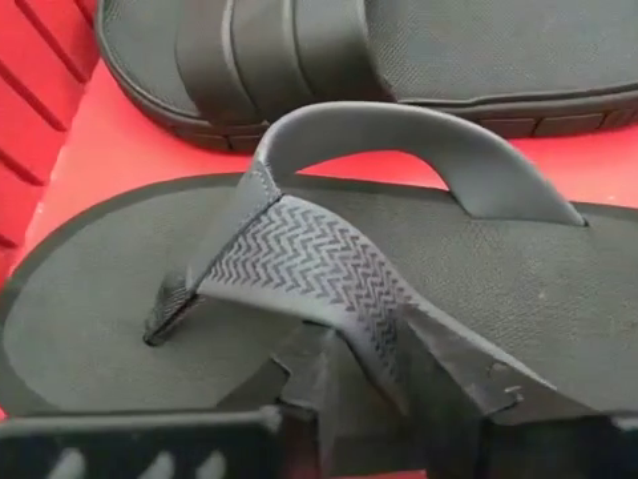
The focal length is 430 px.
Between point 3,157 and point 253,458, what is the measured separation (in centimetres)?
20.2

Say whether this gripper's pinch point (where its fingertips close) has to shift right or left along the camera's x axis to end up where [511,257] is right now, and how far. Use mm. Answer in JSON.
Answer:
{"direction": "right", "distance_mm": 52}

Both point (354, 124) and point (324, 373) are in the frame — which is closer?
point (324, 373)

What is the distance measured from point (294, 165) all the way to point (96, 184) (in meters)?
0.115

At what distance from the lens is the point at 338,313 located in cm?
9.2

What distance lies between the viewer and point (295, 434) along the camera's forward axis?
0.042 metres

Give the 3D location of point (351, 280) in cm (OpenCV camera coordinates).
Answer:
(0.7, 0.9, 9.6)

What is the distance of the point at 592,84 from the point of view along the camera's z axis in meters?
0.161

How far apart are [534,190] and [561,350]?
0.167 ft

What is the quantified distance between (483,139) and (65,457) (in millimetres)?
128

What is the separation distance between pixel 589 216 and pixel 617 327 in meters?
0.038

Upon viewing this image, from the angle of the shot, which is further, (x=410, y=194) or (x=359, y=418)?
(x=410, y=194)

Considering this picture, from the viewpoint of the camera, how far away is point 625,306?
0.429 feet

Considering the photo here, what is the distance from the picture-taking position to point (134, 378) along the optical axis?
5.24 inches

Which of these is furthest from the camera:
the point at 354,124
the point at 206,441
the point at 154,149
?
the point at 154,149

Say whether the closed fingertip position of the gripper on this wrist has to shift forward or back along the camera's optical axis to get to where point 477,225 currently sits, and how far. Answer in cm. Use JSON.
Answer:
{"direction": "forward", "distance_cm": 3.9}

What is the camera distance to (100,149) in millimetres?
206

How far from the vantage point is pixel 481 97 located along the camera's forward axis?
16.5 centimetres

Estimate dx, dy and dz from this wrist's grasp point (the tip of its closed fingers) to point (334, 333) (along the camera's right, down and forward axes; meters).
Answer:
(-0.009, -0.001, -0.021)

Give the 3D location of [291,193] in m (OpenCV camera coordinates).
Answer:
(-0.010, -0.017, 0.159)

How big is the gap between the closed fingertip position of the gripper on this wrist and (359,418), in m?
0.028

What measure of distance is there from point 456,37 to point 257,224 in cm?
13.1

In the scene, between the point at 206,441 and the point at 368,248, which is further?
the point at 368,248

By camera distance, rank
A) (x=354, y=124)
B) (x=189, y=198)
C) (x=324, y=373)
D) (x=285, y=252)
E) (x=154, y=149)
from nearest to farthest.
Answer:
1. (x=324, y=373)
2. (x=285, y=252)
3. (x=354, y=124)
4. (x=189, y=198)
5. (x=154, y=149)

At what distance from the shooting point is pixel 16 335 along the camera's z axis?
142mm

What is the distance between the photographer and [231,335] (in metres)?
0.134

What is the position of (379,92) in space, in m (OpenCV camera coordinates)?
(0.022, -0.052, 0.154)
